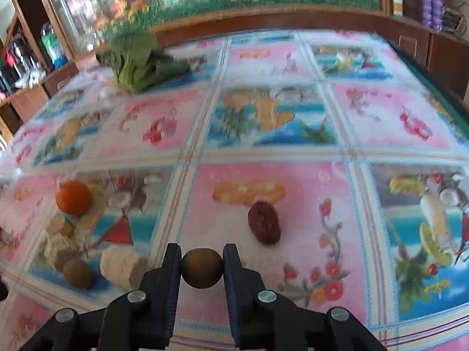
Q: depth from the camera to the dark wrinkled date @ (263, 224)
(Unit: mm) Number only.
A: 142
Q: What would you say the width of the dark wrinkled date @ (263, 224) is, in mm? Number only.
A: 19
